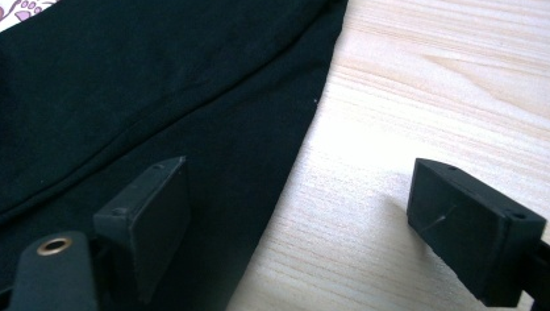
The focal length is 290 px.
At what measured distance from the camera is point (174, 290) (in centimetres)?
9.1

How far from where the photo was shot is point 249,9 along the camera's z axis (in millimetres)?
155

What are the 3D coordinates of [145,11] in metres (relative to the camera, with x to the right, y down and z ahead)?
(-0.072, -0.080, 0.156)

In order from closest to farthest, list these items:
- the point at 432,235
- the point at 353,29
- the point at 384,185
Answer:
the point at 432,235 → the point at 384,185 → the point at 353,29

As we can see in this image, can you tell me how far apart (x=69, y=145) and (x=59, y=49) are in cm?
6.2

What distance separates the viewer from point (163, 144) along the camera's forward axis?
11.5cm

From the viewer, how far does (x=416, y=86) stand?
0.133 m

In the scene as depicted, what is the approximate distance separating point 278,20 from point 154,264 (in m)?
0.130

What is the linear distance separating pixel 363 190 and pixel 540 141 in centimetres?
7.9

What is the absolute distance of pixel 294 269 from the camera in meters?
0.095

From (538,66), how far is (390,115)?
0.083 metres

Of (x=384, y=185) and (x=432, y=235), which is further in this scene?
(x=384, y=185)

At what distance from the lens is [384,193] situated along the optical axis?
108 mm

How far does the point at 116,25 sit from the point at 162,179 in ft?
0.400

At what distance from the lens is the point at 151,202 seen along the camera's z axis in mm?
65

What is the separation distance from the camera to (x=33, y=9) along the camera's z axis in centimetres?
15.9

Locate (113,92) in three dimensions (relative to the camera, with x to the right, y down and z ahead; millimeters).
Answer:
(-73, -28, 128)

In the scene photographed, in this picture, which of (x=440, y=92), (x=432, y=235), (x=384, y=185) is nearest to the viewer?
(x=432, y=235)

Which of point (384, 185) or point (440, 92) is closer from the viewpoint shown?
point (384, 185)

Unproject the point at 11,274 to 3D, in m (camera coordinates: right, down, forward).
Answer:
(-0.074, 0.033, 0.080)

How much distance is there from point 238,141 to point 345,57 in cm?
7.0

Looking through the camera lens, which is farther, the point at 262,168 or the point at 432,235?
the point at 262,168

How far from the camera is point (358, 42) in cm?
14.7
